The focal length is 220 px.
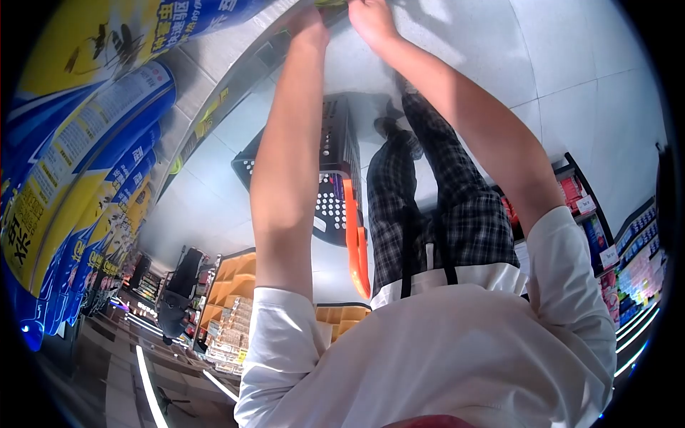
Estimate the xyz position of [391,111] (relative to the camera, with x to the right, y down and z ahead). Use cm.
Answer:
(27.5, -44.7, 101.3)

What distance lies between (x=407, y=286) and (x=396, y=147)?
0.601 metres

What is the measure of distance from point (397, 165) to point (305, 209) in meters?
0.537

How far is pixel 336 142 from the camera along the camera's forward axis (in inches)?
25.46

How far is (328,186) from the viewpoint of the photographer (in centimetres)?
101.1

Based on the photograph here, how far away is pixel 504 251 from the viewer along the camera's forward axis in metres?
0.369

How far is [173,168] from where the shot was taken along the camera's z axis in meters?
0.499

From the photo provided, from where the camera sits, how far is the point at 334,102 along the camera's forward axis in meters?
0.883

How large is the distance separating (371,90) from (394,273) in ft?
2.707

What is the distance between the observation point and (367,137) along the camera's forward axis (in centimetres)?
117.5

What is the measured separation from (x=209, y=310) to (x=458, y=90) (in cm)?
330.0

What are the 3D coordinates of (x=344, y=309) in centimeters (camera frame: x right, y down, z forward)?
(2.8, 38.2, 71.5)

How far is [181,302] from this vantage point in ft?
7.675

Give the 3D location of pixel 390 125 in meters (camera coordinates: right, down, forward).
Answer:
(0.272, -0.378, 1.038)

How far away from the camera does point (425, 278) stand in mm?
433

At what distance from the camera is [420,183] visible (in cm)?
130.0

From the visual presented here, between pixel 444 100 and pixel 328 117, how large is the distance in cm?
61.2

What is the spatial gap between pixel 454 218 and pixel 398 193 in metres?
0.193
